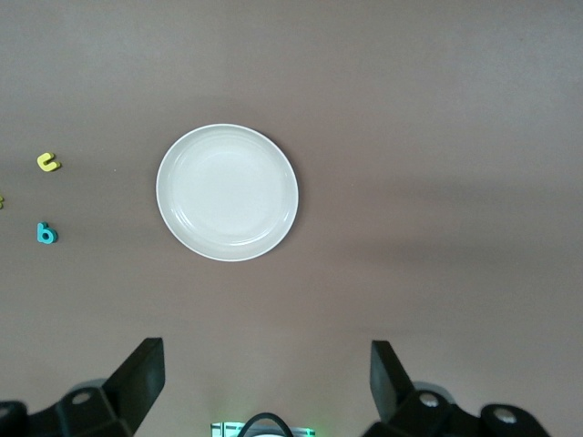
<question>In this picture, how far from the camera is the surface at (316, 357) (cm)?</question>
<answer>Roughly 60.7 cm</answer>
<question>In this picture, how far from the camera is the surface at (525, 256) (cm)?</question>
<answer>Roughly 53.7 cm</answer>
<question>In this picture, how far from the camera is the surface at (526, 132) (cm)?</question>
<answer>Roughly 48.0 cm</answer>
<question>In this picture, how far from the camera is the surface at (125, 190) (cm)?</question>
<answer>Roughly 52.2 cm</answer>
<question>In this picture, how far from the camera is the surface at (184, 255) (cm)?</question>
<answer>Roughly 55.3 cm</answer>
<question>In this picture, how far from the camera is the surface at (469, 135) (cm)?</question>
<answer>Roughly 48.4 cm</answer>
